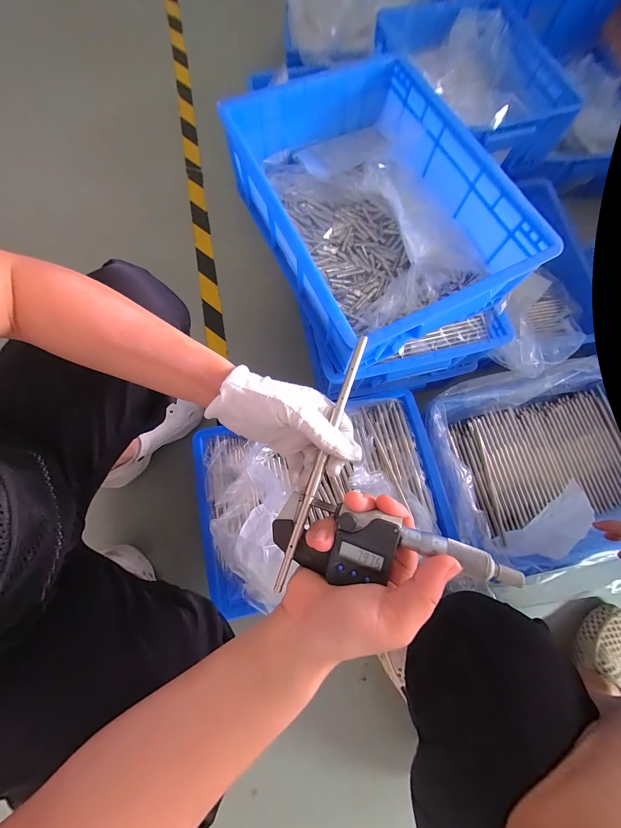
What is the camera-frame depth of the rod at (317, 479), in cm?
22.8
